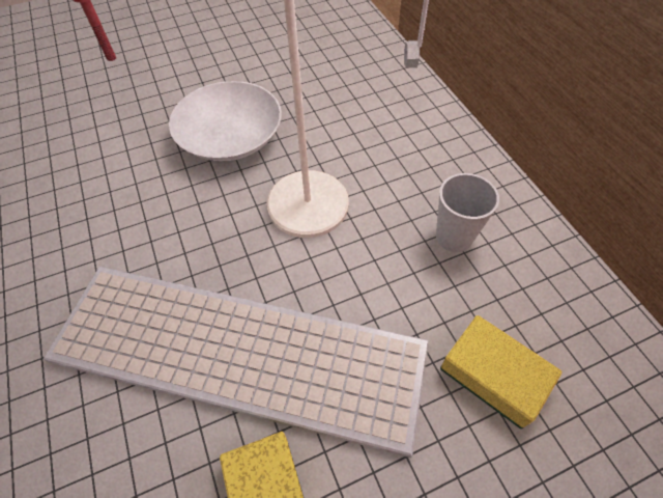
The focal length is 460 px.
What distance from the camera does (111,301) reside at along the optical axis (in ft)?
1.891

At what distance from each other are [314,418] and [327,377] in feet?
0.154

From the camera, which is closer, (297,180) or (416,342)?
(416,342)

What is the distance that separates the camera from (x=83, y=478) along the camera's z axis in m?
0.482

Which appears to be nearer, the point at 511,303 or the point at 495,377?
the point at 495,377

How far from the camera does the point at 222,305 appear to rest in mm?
570

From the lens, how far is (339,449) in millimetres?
493

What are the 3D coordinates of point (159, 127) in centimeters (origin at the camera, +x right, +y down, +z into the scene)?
(-28.8, -20.3, 77.2)

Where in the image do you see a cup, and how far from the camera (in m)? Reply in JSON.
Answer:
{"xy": [464, 201], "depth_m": 0.617}

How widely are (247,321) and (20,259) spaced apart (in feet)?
1.109

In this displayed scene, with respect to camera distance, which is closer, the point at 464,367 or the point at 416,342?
the point at 464,367

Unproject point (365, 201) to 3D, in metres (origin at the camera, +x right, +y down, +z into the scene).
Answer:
(0.049, -0.069, 0.677)

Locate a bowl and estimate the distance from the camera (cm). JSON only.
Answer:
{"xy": [225, 120], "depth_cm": 77.1}

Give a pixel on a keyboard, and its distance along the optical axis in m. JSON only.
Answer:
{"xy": [249, 358], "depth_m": 0.536}

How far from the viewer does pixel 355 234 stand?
25.41 inches

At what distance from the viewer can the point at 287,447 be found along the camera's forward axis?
46.6 centimetres

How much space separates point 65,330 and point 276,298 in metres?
0.253

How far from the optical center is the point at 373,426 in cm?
49.2

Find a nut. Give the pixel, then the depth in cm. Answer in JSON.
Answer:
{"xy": [411, 54], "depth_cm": 39.4}

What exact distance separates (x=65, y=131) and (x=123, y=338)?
1.380 ft

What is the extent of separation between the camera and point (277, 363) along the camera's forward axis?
0.529 metres
